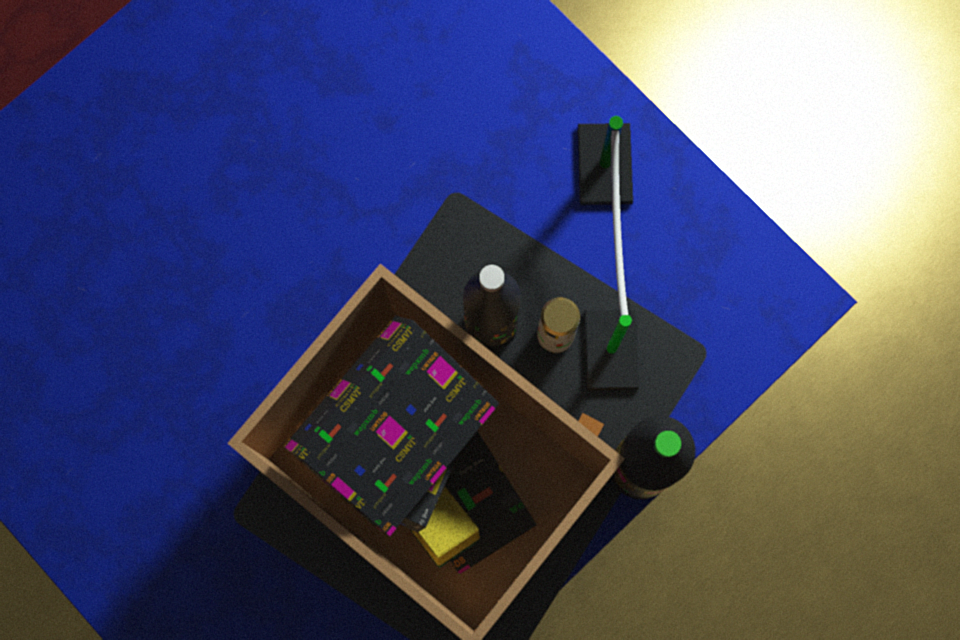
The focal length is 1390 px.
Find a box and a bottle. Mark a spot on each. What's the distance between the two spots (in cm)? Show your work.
Box: at (392, 424), depth ≈ 171.3 cm
Bottle: at (492, 307), depth ≈ 177.7 cm
Difference across the image ≈ 19.1 cm
Depth difference = 177.7 - 171.3 = 6.4 cm
Total distance = √(difference across the image² + depth difference²) = √(19.1² + 6.4²) = 20.1 cm
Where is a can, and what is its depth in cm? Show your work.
Position in the image: (558, 324)
Edges: (540, 319), (575, 330)
Span in pixels = √((575 - 540)² + (330 - 319)²) = 37 px
Physical span ≈ 5.0 cm
Distance = focal length × physical span / span in pixels = 1390 × 5.0 / 37 = 187.8 cm
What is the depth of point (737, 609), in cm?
270.4
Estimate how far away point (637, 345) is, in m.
1.979
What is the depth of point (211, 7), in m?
2.102
